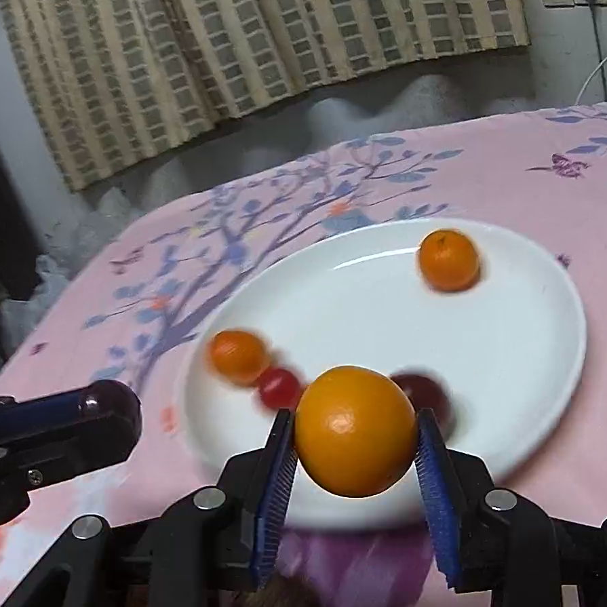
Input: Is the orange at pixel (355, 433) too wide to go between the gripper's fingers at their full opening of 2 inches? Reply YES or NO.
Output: NO
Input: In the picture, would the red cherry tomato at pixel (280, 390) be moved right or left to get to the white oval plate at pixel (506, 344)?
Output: Right
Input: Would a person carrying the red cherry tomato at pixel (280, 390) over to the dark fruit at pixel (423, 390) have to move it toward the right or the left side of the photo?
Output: Right
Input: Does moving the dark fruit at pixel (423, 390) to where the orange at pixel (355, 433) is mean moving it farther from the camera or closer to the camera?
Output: Closer
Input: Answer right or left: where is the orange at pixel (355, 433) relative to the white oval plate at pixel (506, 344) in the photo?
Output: Left
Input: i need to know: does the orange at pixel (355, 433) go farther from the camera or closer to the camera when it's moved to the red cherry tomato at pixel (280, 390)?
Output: Farther
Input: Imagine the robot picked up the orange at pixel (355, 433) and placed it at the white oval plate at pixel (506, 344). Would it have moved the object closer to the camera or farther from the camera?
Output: Farther
